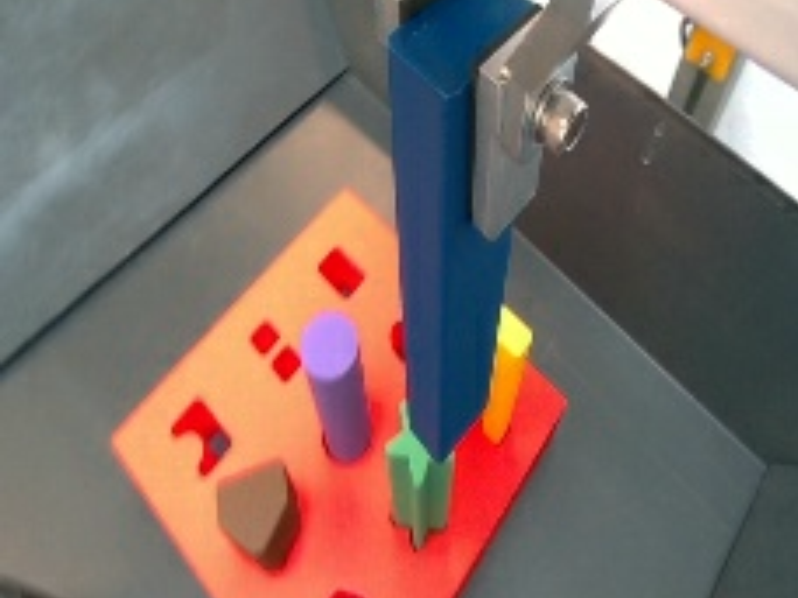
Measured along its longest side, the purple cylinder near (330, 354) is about 9.2 centimeters.
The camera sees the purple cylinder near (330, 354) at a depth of 29.7 centimeters.
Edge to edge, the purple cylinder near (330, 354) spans 2.7 centimeters.
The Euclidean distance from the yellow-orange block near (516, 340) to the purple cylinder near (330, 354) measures 10.2 centimeters.
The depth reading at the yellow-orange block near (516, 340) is 30.3 centimeters.
